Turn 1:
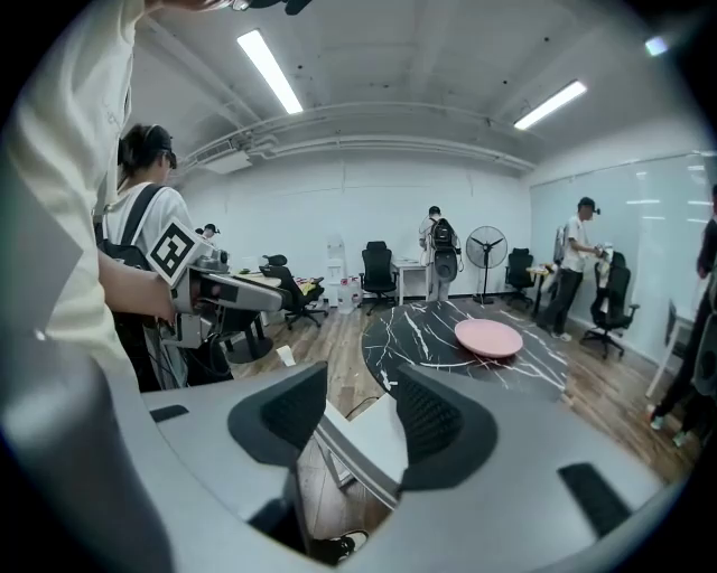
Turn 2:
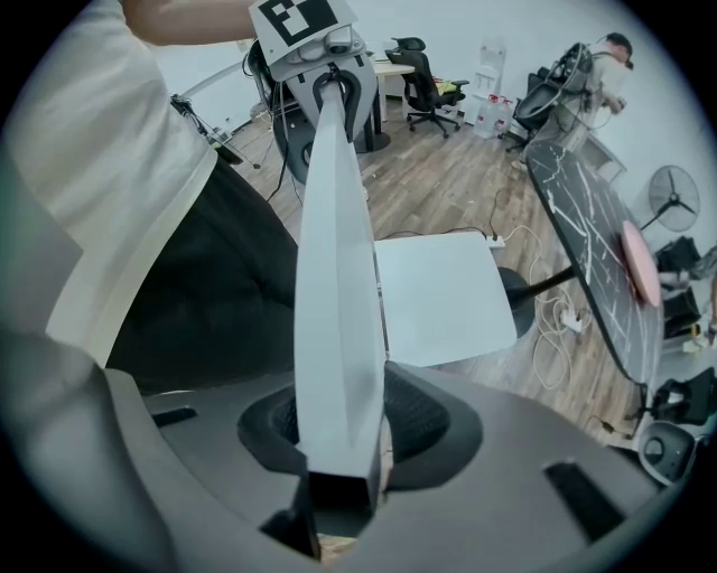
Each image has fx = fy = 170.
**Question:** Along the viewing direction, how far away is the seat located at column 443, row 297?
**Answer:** That's 0.44 m.

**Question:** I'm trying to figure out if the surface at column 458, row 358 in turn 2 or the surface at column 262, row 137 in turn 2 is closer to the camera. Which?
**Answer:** The surface at column 458, row 358 in turn 2, I think.

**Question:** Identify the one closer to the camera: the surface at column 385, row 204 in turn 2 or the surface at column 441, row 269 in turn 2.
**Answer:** It's the surface at column 441, row 269 in turn 2.

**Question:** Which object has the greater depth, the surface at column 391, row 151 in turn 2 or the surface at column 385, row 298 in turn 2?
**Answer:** The surface at column 391, row 151 in turn 2, I'd say.

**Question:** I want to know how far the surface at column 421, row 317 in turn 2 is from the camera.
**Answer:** I'd estimate 0.42 m.

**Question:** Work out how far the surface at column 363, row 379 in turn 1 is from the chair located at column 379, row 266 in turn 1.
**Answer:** Estimated: 1.86 m.

